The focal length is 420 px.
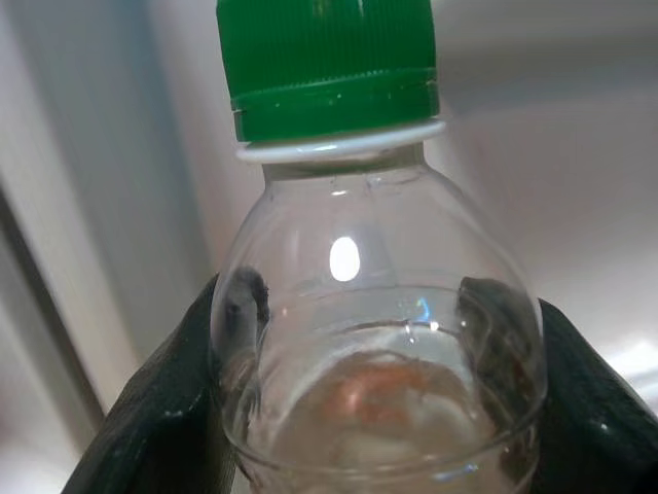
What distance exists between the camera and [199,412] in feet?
0.202

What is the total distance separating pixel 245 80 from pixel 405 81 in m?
0.023

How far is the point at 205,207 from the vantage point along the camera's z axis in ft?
0.526

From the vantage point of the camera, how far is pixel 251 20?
0.059 m

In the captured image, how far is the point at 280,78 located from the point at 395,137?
1.8cm

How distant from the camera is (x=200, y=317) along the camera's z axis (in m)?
0.074

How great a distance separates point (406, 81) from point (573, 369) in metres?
0.051

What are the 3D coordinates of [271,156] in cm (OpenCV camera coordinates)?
(-0.9, -1.4, 6.3)

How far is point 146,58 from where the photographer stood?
0.135m

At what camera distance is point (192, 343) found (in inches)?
2.71

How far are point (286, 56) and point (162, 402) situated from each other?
52 mm

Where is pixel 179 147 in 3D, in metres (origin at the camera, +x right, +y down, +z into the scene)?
(-0.055, -0.036, 0.149)

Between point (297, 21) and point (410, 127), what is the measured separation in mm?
21

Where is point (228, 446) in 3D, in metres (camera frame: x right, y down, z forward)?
(-0.018, 0.034, 0.071)

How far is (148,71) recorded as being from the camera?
136 mm

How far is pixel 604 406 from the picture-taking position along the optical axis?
6.0 cm

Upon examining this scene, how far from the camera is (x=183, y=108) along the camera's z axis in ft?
0.481
